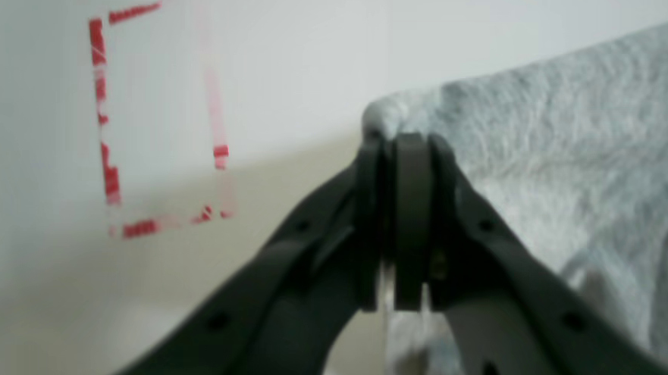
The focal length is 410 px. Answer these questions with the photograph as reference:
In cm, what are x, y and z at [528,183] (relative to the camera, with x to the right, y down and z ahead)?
(9.2, -0.2, 18.4)

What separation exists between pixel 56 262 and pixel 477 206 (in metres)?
0.286

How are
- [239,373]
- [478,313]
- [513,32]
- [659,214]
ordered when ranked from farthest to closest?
[513,32], [659,214], [478,313], [239,373]

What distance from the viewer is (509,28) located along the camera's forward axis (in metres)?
0.217

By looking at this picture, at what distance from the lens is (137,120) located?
11.24 inches

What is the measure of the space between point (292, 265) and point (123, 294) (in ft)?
0.751

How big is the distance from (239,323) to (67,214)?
0.273 meters

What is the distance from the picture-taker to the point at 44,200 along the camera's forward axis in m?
0.299

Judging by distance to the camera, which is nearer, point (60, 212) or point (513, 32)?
point (513, 32)

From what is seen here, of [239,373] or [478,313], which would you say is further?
[478,313]

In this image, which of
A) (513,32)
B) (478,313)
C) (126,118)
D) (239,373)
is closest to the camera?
(239,373)

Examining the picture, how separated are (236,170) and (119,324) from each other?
11.4 centimetres

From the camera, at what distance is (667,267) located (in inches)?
6.28

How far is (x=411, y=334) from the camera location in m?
0.199

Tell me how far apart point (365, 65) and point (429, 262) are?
171mm

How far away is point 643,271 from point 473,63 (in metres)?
0.135

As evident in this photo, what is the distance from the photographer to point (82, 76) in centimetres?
30.7

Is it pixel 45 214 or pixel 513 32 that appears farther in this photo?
pixel 45 214

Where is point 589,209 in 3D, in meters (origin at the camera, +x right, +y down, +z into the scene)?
(0.118, 0.010, 0.174)

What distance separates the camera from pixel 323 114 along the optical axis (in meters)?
0.245

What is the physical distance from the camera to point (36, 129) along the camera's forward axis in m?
0.312

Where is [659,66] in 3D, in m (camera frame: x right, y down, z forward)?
(0.157, -0.059, 0.176)

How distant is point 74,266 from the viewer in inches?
11.10
